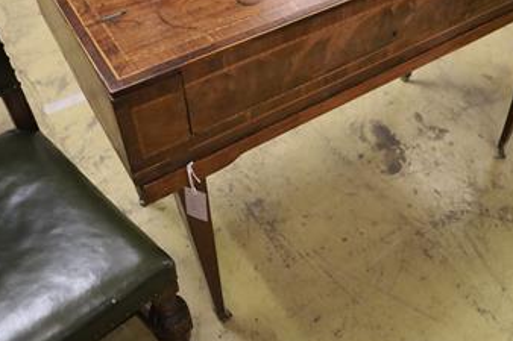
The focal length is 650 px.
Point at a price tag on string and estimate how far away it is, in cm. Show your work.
Pixel: (195, 197)
Edges: (188, 162), (199, 218)
Size in the image = sqrt((199 - 188)^2 + (218 - 162)^2) = 57 px
Physical size: about 9.9 cm
Depth = focal length * physical size / size in the image = 650 * 9.9 / 57 = 112.9 cm
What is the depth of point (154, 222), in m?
1.647
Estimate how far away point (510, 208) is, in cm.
171.6
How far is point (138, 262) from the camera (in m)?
1.058
